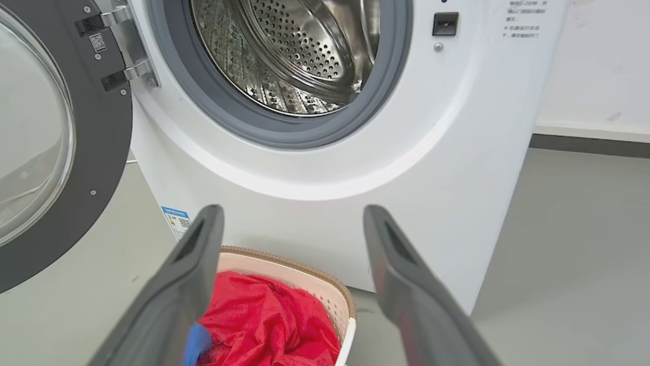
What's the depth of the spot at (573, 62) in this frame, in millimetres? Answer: 861mm
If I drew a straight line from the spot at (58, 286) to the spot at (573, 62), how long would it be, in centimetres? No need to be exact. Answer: 129cm
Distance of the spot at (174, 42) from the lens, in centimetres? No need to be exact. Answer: 47cm
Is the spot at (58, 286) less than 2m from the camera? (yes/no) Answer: yes
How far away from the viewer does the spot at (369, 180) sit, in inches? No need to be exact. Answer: 20in
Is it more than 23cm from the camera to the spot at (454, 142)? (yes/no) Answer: yes
